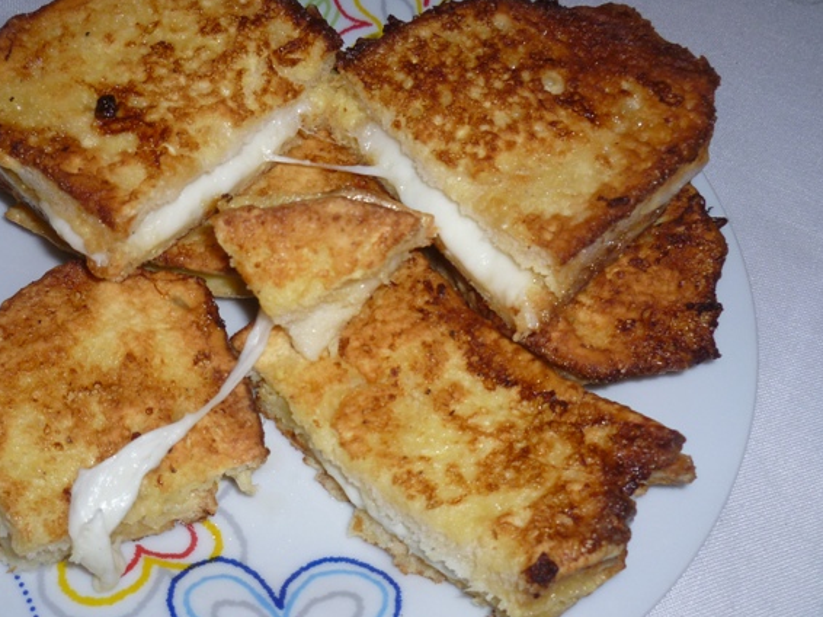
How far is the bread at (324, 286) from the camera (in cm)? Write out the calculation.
Endpoints: (428, 216), (297, 351)
Real size: about 4.5 cm
Apparent size = sqrt((428 - 297)^2 + (351 - 216)^2) = 188 px
Focal length: about 940 px
Depth = focal length * real size / apparent size = 940 * 4.5 / 188 = 22.5 cm
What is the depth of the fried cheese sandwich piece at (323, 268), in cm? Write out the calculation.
Endpoints: (428, 216), (297, 350)
Real size: about 4.5 cm
Apparent size = sqrt((428 - 297)^2 + (350 - 216)^2) = 187 px
Depth = focal length * real size / apparent size = 940 * 4.5 / 187 = 22.6 cm
